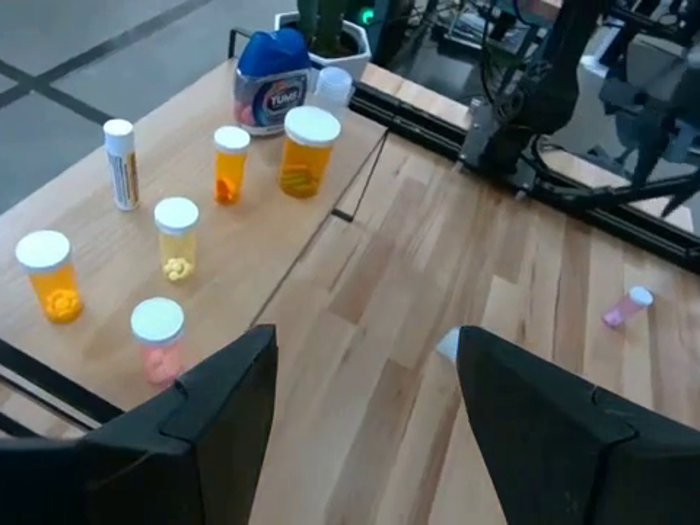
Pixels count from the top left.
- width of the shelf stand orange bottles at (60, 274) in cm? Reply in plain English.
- It measures about 2.4 centimeters.
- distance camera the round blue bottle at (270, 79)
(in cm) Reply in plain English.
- That's 41.1 centimeters.
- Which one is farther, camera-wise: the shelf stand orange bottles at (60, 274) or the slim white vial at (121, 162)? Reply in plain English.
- The slim white vial is the more distant one.
